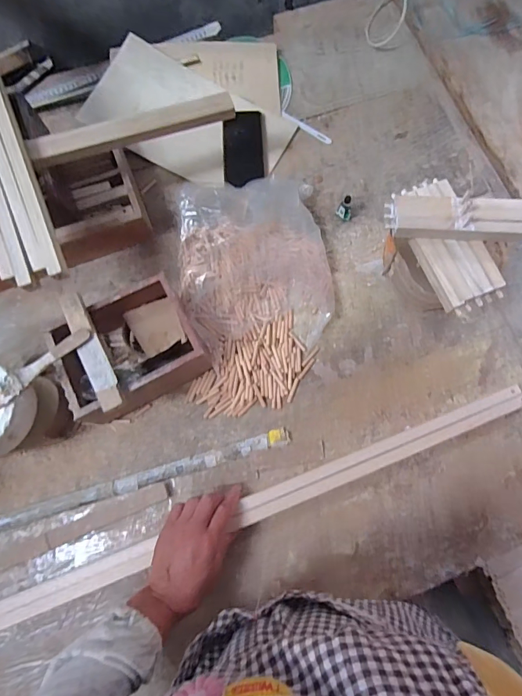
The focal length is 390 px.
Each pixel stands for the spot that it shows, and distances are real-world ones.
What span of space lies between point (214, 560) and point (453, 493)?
0.35 metres

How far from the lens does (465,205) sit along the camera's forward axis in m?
0.48

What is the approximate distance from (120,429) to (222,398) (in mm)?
156

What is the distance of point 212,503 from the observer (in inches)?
20.48

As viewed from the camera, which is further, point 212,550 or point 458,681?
point 212,550

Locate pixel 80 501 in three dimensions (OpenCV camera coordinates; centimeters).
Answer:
(-24.6, 21.4, 57.8)

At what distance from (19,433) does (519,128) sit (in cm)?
97.2

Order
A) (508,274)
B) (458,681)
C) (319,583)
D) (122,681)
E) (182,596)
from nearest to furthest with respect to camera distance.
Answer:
(458,681)
(122,681)
(182,596)
(319,583)
(508,274)

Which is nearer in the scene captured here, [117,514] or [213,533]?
[213,533]

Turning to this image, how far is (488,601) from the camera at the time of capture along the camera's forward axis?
105.6 centimetres

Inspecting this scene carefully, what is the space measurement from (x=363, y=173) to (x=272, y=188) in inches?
7.30

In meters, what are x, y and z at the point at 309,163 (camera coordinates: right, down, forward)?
(0.097, -0.346, 0.716)

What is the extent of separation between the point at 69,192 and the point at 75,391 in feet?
1.10

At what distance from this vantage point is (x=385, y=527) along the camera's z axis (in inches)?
21.54

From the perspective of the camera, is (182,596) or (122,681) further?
(182,596)

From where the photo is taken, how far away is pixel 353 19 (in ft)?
2.56

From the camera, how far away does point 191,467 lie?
1.906 feet

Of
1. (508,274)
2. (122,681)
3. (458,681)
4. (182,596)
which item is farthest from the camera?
(508,274)

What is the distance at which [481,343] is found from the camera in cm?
59.8

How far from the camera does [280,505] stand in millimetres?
553

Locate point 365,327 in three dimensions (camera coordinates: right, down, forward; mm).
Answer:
(174, -34, 616)

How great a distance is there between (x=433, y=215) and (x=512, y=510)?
431 mm

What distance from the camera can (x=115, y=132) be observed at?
59.4 cm
